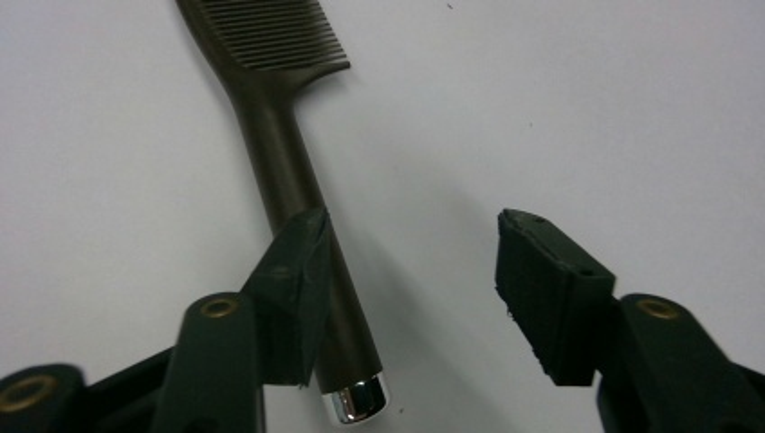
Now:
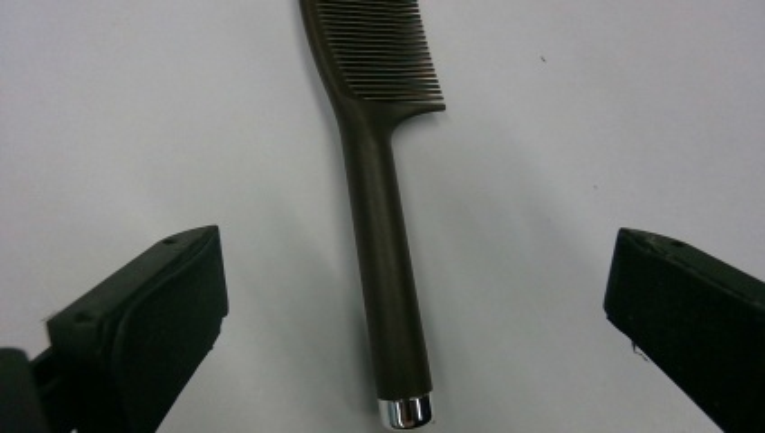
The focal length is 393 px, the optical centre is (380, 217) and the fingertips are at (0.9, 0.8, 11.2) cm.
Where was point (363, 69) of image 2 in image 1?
[250, 40]
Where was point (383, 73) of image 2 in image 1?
[273, 40]
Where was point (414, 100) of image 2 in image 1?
[313, 62]
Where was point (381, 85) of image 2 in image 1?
[273, 53]
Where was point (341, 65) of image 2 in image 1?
[225, 40]
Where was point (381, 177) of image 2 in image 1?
[284, 144]
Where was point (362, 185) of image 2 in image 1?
[264, 157]
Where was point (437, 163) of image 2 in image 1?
[352, 124]
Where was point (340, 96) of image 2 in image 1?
[226, 71]
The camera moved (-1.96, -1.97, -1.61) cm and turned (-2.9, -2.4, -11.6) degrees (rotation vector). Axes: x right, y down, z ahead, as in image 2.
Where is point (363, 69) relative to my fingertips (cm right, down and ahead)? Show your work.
Match in image 1: (250, 40)
Lens distortion: small
Corrected for the turn = (250, 40) rotated by (2.9, 2.4, 11.6) degrees = (305, -4)
Parallax in y = -4 - 69 = -73 px
Pixels from centre = -4 - 217 = -221 px
Depth = (focal length * move down - pixels from centre * move ahead) / parallax = (393 * (-1.97) - (-221) * (-1.61)) / (-73) = (-774.21 - 355.81) / (-73) = -1130.02 / (-73) = 15.5 cm
Right of the camera = (x - centre x) * depth / focal length = (363 - 380) * 15.5 / 393 = -0.7 cm
Down from the camera = (y - centre y) * depth / focal length = (69 - 217) * 15.5 / 393 = -5.8 cm
From the fingertips = (right, down, depth) - fingertips = (-0.7, -5.8, 15.5) - (0.9, 0.8, 11.2) = (-1.6, -6.6, 4.3) cm
Would closing now pinch that exact spot? no
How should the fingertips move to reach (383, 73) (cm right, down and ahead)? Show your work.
Match in image 1: (273, 40)
Lens distortion: small
Corrected for the turn = (273, 40) rotated by (2.9, 2.4, 11.6) degrees = (328, 1)
Parallax in y = 1 - 73 = -72 px
Pixels from centre = 1 - 217 = -216 px
Depth = (focal length * move down - pixels from centre * move ahead) / parallax = (393 * (-1.97) - (-216) * (-1.61)) / (-72) = (-774.21 - 347.76) / (-72) = -1121.97 / (-72) = 15.6 cm
Right of the camera = (x - centre x) * depth / focal length = (383 - 380) * 15.6 / 393 = 0.1 cm
Down from the camera = (y - centre y) * depth / focal length = (73 - 217) * 15.6 / 393 = -5.7 cm
From the fingertips = (right, down, depth) - fingertips = (0.1, -5.7, 15.6) - (0.9, 0.8, 11.2) = (-0.8, -6.5, 4.4) cm
Would closing now pinch that exact spot? no
